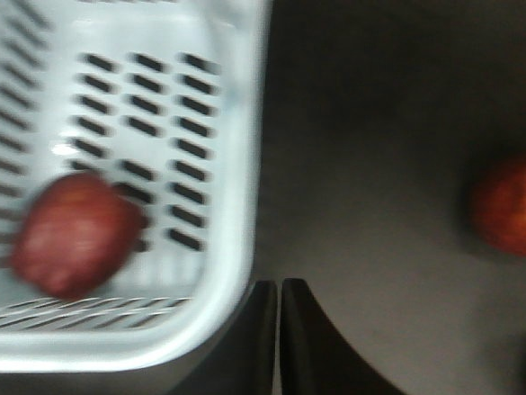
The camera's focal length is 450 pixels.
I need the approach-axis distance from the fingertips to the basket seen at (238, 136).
~11.6 cm
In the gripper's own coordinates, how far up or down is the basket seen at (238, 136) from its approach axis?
up: 2.3 cm
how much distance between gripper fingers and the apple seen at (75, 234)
~20.7 cm
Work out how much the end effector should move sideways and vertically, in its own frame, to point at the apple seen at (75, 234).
left: 12.9 cm / down: 4.8 cm
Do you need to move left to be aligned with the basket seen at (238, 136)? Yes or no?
yes
